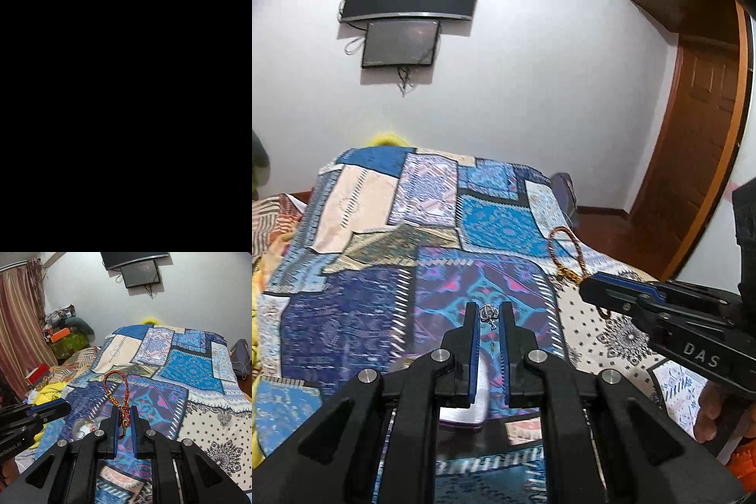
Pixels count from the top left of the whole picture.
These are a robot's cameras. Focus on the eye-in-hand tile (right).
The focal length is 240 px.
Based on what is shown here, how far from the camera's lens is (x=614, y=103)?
4.634 feet

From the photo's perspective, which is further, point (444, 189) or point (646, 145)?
point (646, 145)

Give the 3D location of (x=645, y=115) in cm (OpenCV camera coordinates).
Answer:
(124.4, -116.0, 154.3)

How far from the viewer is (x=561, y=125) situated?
144.1 centimetres

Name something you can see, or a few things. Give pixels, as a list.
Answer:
- small silver charm (489, 313)
- bracelet (561, 252)

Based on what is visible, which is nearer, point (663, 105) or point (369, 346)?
point (369, 346)

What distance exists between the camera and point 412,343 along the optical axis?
0.241 metres

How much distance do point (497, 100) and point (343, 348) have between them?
1448 millimetres

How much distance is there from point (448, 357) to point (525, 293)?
0.265 metres

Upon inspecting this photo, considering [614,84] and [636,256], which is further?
[636,256]

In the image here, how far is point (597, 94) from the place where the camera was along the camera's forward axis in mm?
1337

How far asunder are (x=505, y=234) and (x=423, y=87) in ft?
3.535

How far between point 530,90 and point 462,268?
137.0cm

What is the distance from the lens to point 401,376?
0.222 feet

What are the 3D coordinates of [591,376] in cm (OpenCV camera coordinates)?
(3.1, 4.3, 7.1)

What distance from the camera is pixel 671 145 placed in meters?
1.492

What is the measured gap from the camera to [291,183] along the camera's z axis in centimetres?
103.7

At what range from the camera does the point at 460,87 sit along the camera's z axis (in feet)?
3.632
